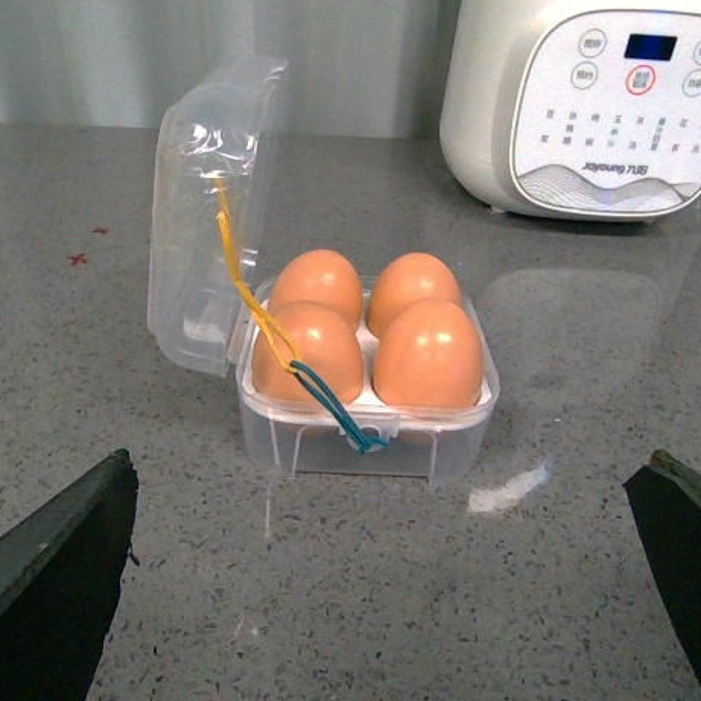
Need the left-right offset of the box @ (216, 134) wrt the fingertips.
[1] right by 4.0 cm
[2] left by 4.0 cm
2
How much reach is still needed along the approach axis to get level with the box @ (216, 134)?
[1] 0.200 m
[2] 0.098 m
2
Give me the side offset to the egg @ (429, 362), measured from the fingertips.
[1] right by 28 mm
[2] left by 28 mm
1
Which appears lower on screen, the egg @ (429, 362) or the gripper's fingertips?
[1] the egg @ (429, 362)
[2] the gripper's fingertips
2
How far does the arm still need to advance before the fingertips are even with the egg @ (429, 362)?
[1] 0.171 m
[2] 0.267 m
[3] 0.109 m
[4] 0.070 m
3
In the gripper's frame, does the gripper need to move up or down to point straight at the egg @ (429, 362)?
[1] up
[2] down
2
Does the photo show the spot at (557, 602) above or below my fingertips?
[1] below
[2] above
1
